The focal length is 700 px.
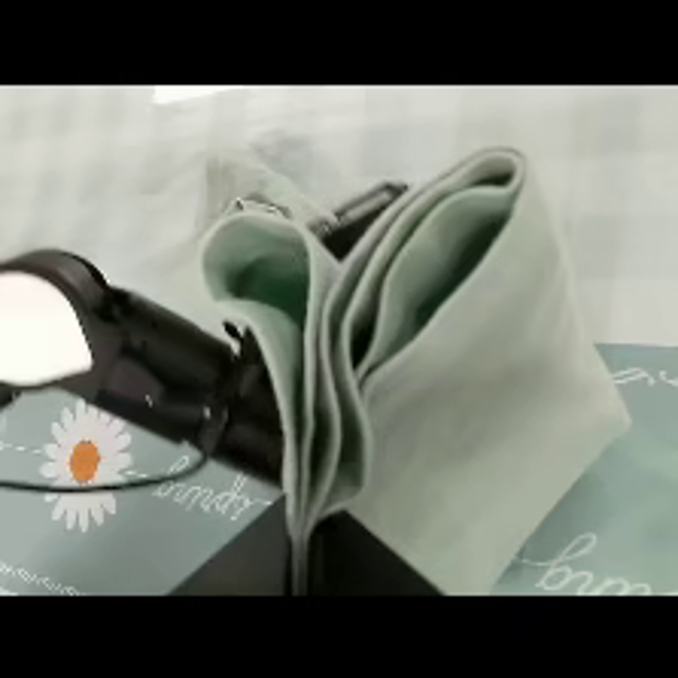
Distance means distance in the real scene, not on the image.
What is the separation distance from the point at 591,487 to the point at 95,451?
353mm

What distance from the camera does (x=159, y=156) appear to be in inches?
24.63

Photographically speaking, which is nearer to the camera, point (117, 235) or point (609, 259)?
point (609, 259)

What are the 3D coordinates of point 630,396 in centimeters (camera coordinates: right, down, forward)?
(16.6, 3.3, 40.9)

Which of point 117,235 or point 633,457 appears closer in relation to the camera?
point 633,457

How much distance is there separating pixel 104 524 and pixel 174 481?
6.9 centimetres

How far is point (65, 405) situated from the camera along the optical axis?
1.797 feet

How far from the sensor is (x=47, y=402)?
0.556m

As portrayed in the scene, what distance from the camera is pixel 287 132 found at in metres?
0.571

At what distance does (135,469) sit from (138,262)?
19.7cm

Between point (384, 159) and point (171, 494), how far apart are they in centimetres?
28.8

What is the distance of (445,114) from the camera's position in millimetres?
506

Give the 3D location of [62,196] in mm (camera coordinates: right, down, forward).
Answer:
(-273, -141, 681)

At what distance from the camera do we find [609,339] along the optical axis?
1.388ft

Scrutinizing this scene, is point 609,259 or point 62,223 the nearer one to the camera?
point 609,259

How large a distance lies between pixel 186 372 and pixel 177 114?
1.115 ft

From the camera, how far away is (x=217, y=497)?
0.469 m

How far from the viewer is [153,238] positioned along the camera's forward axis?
1.993 ft

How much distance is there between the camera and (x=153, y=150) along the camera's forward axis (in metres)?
0.632

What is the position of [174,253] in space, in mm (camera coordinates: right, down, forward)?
(-138, -72, 583)

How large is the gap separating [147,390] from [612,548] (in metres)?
0.271
